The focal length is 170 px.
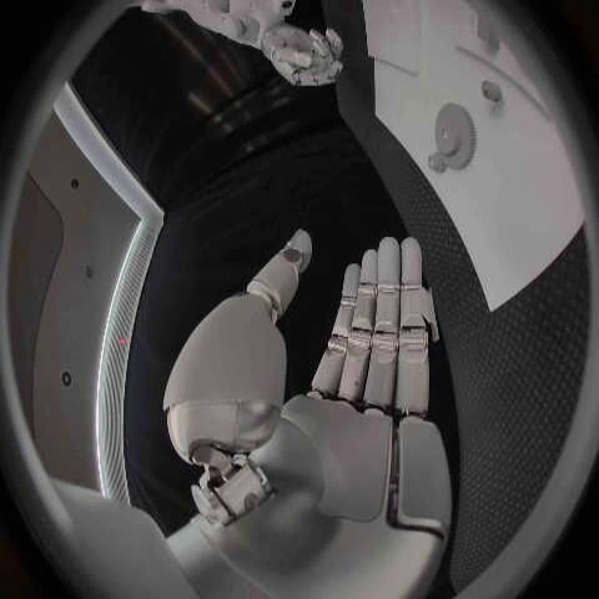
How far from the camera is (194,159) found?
105.3 cm

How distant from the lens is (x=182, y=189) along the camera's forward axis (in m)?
1.216

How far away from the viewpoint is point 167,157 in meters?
0.976

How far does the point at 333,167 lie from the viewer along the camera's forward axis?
88.4cm

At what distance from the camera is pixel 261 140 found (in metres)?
1.051

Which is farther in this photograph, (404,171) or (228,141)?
(228,141)

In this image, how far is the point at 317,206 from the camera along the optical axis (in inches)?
31.88

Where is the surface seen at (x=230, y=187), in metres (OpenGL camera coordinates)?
(-0.513, 0.652, -1.070)

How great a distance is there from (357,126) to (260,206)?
654 millimetres

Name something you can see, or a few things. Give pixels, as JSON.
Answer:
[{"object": "board", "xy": [512, 211]}]

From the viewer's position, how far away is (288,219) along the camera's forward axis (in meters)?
0.824

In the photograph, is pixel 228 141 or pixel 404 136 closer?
pixel 404 136

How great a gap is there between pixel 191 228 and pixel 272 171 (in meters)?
0.655

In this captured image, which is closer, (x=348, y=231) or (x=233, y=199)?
(x=348, y=231)

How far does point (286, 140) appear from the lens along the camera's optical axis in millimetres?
1071

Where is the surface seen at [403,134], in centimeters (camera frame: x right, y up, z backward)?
(16.6, 21.6, -19.6)

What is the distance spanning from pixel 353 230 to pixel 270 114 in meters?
0.951

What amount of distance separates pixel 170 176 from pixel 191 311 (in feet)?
3.767
